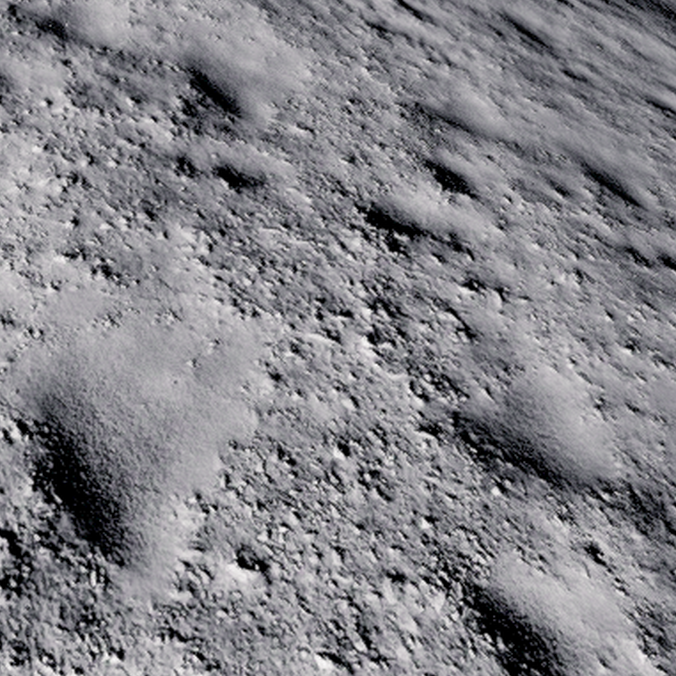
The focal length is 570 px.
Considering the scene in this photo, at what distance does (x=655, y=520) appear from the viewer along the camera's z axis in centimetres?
335

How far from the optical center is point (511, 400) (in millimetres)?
3787

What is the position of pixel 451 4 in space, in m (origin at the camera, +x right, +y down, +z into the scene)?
(1.78, -5.14, 8.94)

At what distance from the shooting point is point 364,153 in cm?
547

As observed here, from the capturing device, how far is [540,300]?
14.8 ft

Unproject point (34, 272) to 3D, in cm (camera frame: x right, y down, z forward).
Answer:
(-195, -41, 379)

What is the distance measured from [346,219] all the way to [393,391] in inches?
68.7

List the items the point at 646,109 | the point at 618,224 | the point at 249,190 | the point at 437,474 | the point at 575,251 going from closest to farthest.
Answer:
1. the point at 437,474
2. the point at 249,190
3. the point at 575,251
4. the point at 618,224
5. the point at 646,109

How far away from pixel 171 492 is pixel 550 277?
11.4 feet

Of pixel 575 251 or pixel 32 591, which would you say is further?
pixel 575 251

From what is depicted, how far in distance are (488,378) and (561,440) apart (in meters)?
0.63

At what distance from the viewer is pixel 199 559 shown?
2.79 metres

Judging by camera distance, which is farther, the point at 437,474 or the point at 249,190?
the point at 249,190

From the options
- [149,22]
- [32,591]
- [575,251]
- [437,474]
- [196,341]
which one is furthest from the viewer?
[149,22]

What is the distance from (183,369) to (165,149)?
2.30m

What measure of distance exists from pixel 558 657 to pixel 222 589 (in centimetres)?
171

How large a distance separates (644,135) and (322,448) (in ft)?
21.3

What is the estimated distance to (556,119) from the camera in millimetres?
6899

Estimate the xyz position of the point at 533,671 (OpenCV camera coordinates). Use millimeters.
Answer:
(965, 1646, 2684)

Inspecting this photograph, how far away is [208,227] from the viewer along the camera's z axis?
4.37 meters

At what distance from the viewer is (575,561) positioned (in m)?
3.09

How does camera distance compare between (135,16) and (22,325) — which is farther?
(135,16)

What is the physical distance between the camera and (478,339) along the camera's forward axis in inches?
162
